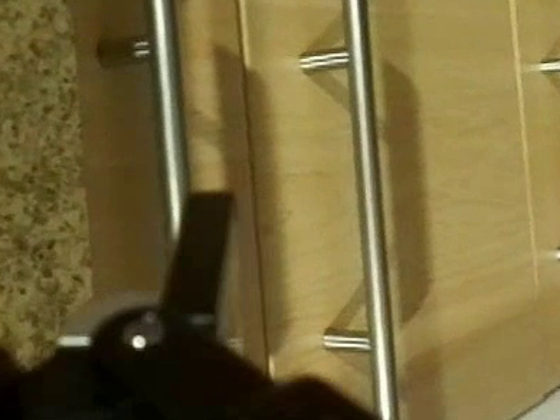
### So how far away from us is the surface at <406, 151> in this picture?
about 57.6 cm

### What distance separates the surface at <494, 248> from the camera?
about 66.3 cm

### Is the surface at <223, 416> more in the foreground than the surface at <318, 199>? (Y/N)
Y

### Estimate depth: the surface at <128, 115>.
about 39.2 cm

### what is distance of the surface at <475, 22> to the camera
about 66.2 cm

